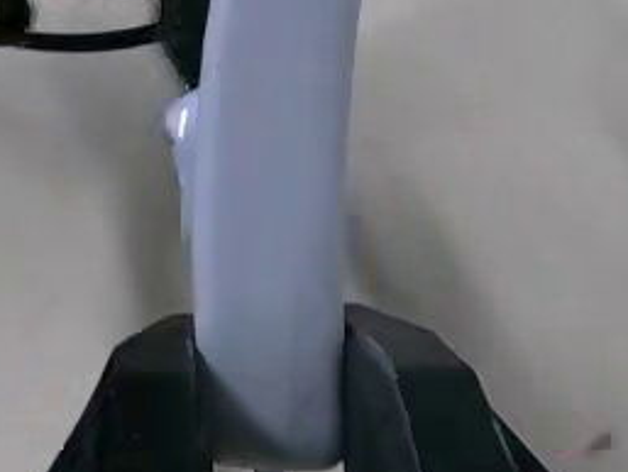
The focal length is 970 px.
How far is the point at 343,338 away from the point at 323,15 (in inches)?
1.18

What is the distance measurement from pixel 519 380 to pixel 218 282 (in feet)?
0.480

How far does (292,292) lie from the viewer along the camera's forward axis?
8.9 centimetres

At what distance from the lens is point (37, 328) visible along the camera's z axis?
287 mm

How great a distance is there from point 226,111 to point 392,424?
32 millimetres

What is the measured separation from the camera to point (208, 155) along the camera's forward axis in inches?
3.49

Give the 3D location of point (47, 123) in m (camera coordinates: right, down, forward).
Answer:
(-0.097, -0.041, 0.342)

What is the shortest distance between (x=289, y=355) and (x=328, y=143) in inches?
0.79

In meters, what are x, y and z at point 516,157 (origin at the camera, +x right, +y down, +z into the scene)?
(0.051, -0.020, 0.259)

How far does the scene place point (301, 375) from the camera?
0.088m

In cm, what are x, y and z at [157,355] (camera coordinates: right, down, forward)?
(-1.3, 1.0, 7.9)

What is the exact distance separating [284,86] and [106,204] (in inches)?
8.88

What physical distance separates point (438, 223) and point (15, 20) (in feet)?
0.384

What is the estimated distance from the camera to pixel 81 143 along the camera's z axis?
32.8 cm

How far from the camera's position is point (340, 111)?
0.301 feet

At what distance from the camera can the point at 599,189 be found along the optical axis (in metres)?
0.246

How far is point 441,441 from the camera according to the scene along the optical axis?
0.235 ft

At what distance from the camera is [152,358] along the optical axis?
0.258 ft

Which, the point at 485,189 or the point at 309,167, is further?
the point at 485,189

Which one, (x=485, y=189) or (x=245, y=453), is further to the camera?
(x=485, y=189)
